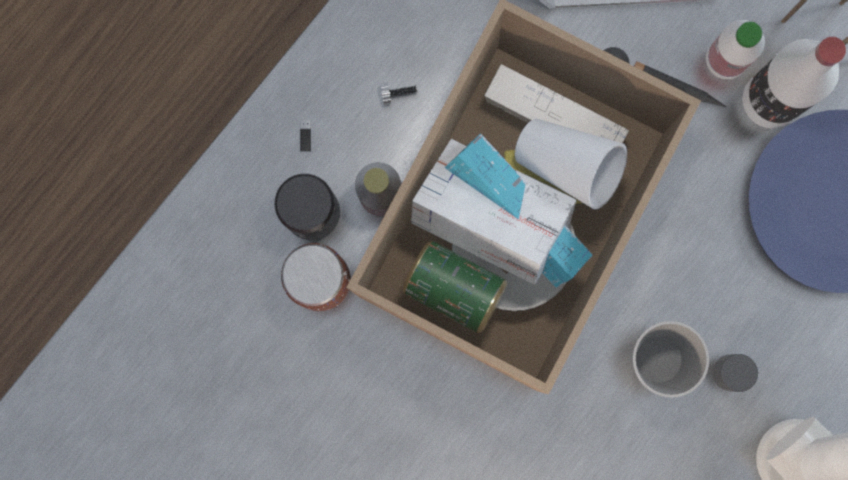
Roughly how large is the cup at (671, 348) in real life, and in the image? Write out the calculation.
Actual span ≈ 9.2 cm
Endpoints: (671, 321), (671, 396)
Apparent span = 396 - 321 = 75 px
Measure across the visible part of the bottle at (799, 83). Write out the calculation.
Actual span ≈ 7.2 cm
Endpoints: (775, 57), (817, 102)
Apparent span = √((817 - 775)² + (102 - 57)²) = 62 px
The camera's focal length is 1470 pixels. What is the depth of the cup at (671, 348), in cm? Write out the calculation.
Depth = focal length · actual span / apparent span = 1470 · 9.2 / 75 = 180.3 cm
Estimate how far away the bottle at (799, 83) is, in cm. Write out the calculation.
Depth = focal length · actual span / apparent span = 1470 · 7.2 / 62 = 170.7 cm
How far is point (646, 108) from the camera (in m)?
1.825
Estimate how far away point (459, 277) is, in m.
1.776
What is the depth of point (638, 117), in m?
1.894
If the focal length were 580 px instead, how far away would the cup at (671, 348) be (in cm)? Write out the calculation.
Depth = focal length · actual span / apparent span = 580 · 9.2 / 75 = 71.1 cm
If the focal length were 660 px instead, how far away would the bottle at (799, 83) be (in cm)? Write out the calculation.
Depth = focal length · actual span / apparent span = 660 · 7.2 / 62 = 76.6 cm
